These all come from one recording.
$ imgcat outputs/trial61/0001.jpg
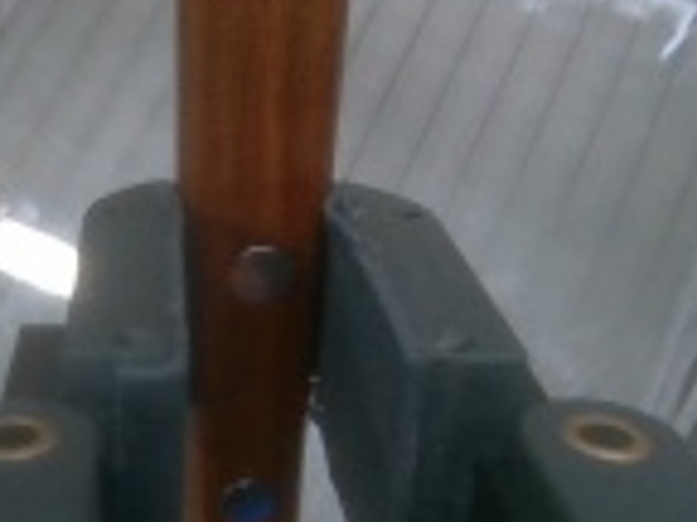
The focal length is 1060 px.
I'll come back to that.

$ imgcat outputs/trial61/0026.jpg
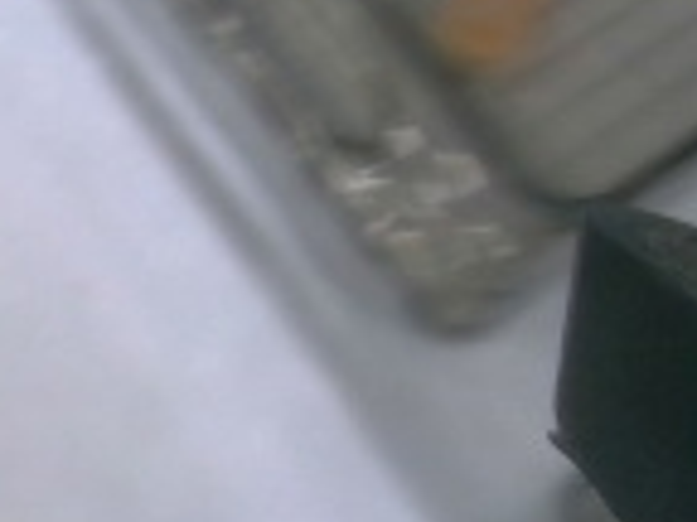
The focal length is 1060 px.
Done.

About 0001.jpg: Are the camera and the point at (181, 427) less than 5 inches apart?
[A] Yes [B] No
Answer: A
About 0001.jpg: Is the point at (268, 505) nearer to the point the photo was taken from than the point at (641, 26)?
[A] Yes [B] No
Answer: A
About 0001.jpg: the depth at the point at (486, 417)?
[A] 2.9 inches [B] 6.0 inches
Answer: A
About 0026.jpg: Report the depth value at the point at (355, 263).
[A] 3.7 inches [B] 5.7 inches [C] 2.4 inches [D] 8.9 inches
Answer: D
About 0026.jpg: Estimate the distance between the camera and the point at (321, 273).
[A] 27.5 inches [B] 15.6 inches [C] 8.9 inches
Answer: C
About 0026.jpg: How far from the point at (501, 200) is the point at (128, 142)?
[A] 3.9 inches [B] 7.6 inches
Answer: A
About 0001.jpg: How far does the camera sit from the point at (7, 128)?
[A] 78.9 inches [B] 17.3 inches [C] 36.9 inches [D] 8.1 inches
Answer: D
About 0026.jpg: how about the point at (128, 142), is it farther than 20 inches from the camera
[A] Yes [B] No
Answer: B
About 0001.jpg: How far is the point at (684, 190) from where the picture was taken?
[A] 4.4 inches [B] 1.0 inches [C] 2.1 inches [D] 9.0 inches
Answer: D
